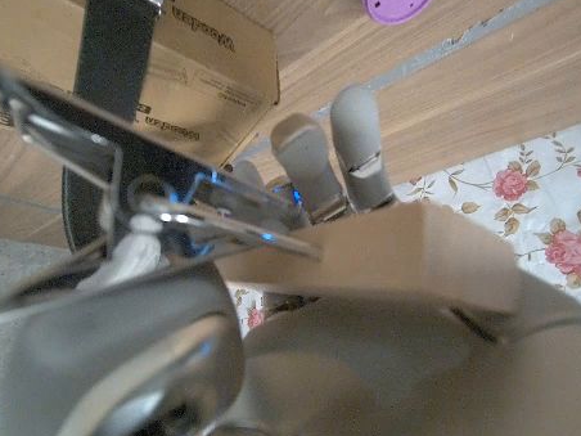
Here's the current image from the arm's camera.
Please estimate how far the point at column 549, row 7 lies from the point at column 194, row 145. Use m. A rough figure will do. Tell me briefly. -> Looks like 0.34 m.
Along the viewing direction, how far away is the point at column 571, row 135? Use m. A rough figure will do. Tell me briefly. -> Roughly 0.43 m.
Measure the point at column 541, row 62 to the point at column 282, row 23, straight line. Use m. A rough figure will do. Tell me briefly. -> roughly 0.29 m
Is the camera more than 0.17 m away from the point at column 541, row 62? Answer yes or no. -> yes
